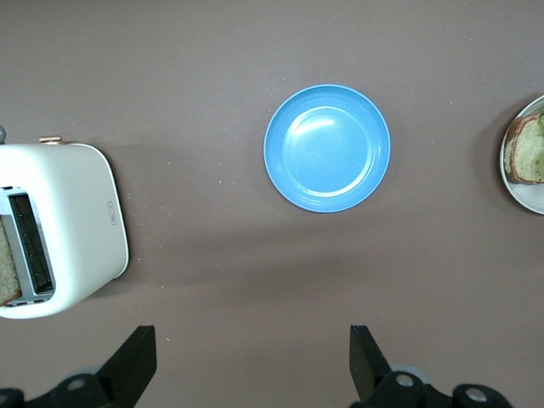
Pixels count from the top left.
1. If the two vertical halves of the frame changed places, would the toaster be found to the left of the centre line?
no
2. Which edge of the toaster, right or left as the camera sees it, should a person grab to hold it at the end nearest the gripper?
right
